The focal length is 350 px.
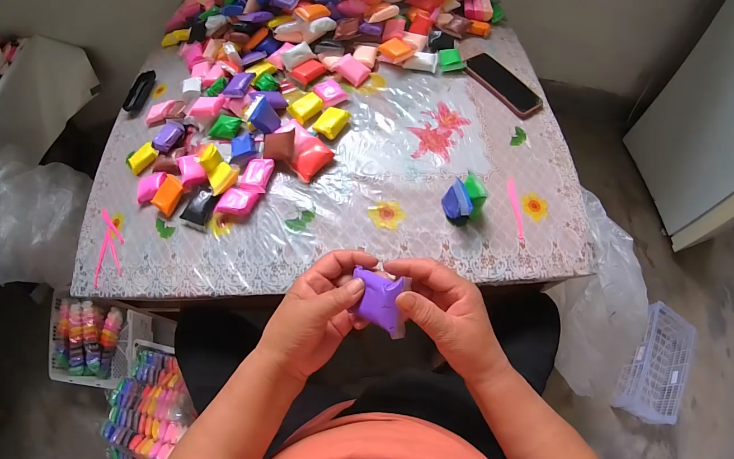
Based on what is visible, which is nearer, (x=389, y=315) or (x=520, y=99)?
(x=389, y=315)

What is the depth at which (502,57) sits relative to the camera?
2.154ft

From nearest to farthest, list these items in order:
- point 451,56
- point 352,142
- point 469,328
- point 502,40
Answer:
point 469,328 < point 352,142 < point 451,56 < point 502,40

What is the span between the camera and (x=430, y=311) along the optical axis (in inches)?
11.03

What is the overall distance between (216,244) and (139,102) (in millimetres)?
453

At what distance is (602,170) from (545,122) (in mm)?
1307

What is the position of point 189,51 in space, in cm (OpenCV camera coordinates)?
(-41.7, -42.4, 65.5)

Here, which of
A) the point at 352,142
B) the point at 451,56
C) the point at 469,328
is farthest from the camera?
the point at 451,56

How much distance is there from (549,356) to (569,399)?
0.740 m

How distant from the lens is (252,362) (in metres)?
0.290

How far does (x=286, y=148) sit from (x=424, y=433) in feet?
1.393

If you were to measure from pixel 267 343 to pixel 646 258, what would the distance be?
5.623ft

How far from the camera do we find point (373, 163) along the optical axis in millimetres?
532

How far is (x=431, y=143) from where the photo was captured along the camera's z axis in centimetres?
54.7

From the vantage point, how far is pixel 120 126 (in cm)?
60.9

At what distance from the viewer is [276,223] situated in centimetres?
49.5

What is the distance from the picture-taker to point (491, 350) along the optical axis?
283 mm

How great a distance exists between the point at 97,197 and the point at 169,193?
224mm

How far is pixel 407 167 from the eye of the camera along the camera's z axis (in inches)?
20.76

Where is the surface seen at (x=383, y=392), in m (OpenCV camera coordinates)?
(0.019, 0.199, 0.391)

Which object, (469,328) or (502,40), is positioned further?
(502,40)

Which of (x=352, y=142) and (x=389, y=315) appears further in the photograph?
(x=352, y=142)

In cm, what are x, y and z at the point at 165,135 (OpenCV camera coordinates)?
(-36.0, -17.5, 52.6)
